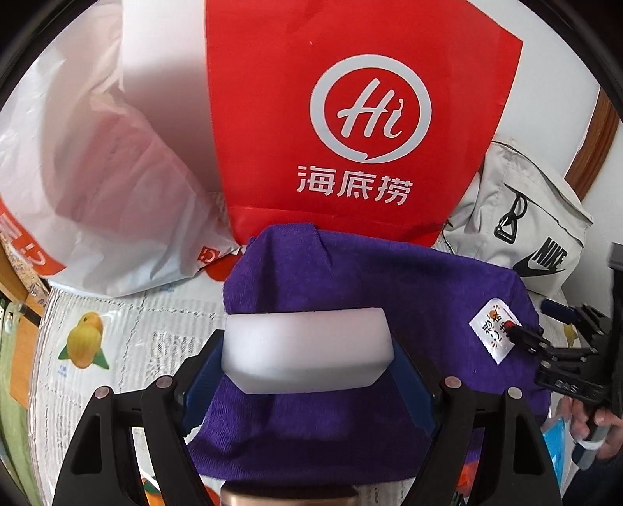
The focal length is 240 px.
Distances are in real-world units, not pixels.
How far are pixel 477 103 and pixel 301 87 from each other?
0.130 m

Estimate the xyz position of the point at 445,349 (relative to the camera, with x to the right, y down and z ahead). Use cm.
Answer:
(13.8, 7.9, 20.2)

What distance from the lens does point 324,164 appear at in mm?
169

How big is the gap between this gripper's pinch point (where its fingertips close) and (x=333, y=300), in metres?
0.092

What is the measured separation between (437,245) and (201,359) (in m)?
0.309

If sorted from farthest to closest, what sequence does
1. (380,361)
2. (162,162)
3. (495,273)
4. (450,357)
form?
(495,273)
(450,357)
(162,162)
(380,361)

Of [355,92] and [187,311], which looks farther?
[187,311]

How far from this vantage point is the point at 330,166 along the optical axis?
171mm

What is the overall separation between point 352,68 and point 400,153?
0.244 feet

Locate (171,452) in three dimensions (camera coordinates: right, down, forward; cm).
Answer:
(-3.5, 4.6, 4.0)

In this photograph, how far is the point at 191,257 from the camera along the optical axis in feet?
0.693

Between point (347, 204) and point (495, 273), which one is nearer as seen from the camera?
point (347, 204)

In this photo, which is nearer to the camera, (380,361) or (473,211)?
(380,361)

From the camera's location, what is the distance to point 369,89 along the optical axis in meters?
0.117

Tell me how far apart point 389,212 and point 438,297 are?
0.366 ft

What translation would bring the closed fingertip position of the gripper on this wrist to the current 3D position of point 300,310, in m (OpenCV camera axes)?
(-0.006, 0.001, 0.080)

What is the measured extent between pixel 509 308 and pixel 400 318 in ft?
0.542

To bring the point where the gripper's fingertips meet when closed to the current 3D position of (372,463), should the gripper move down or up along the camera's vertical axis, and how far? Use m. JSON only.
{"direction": "down", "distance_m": 0.112}

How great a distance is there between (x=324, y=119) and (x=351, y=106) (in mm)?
21

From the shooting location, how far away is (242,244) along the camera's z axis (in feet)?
0.825

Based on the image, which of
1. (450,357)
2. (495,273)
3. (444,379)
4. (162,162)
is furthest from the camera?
(495,273)

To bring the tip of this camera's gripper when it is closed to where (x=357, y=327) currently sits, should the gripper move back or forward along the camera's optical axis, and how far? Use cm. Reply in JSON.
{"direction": "back", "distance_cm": 2.4}

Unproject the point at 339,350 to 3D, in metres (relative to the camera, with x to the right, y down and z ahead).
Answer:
(0.014, 0.035, 0.100)

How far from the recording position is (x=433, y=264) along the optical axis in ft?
0.764

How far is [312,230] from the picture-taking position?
21.6 cm

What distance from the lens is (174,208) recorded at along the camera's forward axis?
6.79 inches

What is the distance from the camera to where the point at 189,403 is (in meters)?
0.063
